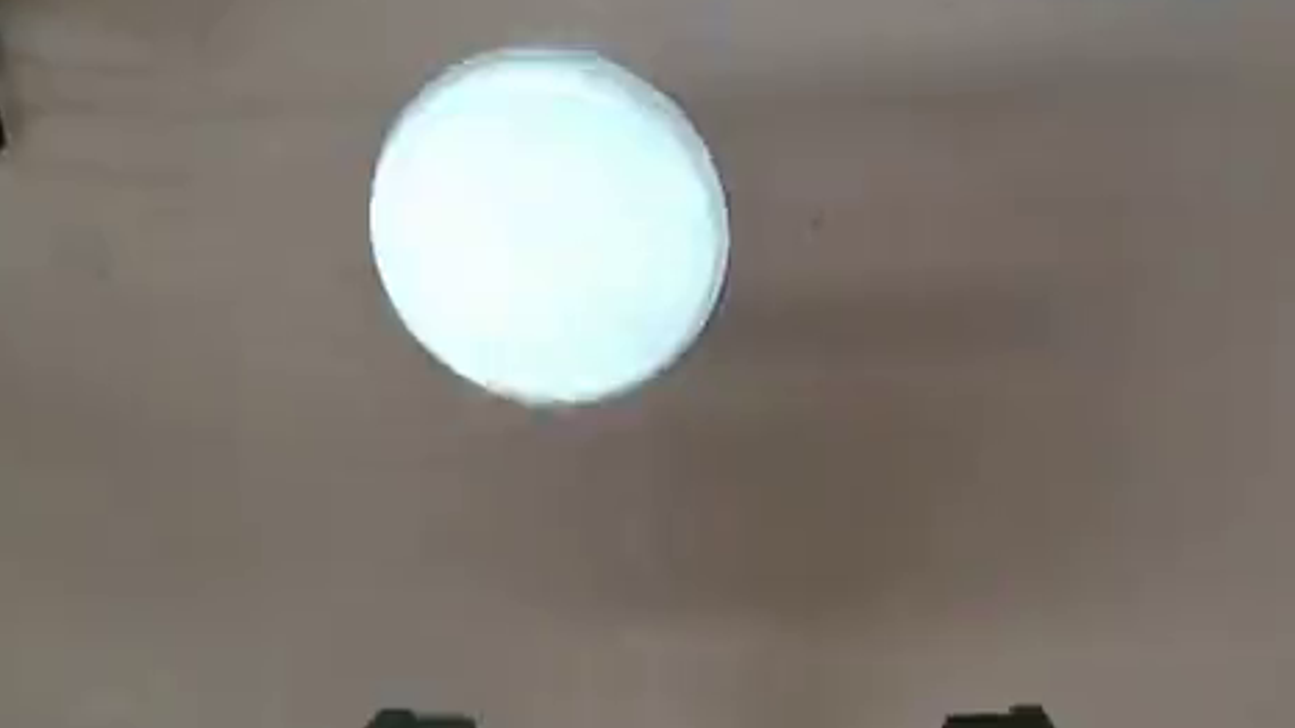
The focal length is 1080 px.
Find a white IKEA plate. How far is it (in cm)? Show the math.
Position in the image: (551, 223)
Endpoints: (370, 226), (729, 226)
Span in the image = 729 - 370 = 359 px
Physical span: about 17.8 cm
Distance = focal length * physical span / span in the image = 1080 * 17.8 / 359 = 53.5 cm
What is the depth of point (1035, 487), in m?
0.608
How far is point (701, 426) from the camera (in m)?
0.597
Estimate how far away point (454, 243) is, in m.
0.529
